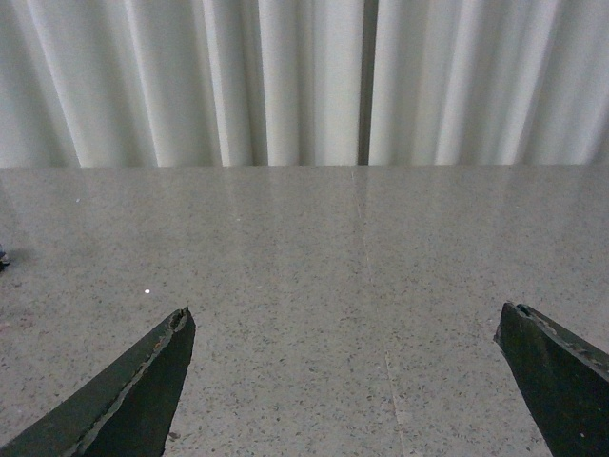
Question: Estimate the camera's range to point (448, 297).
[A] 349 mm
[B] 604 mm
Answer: A

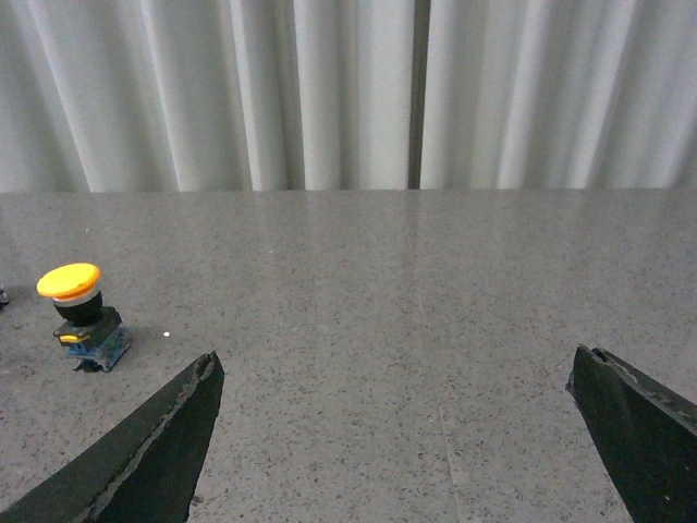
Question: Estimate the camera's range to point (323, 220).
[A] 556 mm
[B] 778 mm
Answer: A

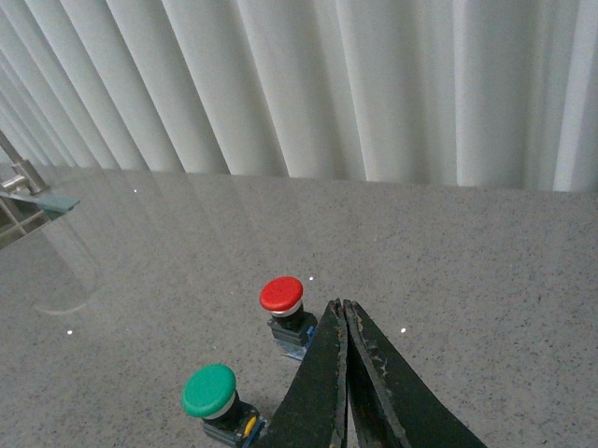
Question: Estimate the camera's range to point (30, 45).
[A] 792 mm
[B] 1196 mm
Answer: A

